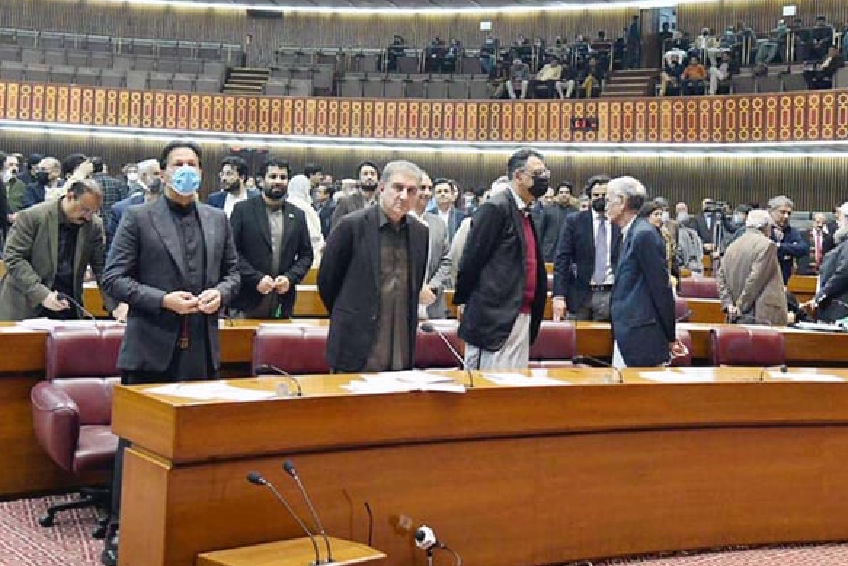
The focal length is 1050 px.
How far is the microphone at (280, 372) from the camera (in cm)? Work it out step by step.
Opposite edges: (255, 367), (302, 391)
Real span across the view ≈ 21.2 cm
Span in the image = √((302 − 255)² + (391 − 367)²) = 53 px
Distance = focal length × real span / span in the image = 1050 × 21.2 / 53 = 420.0 cm
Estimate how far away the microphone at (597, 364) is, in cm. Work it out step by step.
Opposite edges: (572, 358), (623, 380)
Real span across the view ≈ 27.7 cm
Span in the image = √((623 − 572)² + (380 − 358)²) = 56 px
Distance = focal length × real span / span in the image = 1050 × 27.7 / 56 = 519.4 cm
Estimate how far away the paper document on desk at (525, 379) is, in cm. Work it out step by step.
Opposite edges: (485, 380), (563, 380)
Real span across the view ≈ 27.8 cm
Span in the image = 563 − 485 = 78 px
Distance = focal length × real span / span in the image = 1050 × 27.8 / 78 = 374.2 cm
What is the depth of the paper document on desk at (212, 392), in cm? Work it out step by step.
Opposite edges: (146, 390), (277, 394)
Real span across the view ≈ 39.3 cm
Span in the image = √((277 − 146)² + (394 − 390)²) = 131 px
Distance = focal length × real span / span in the image = 1050 × 39.3 / 131 = 315.0 cm
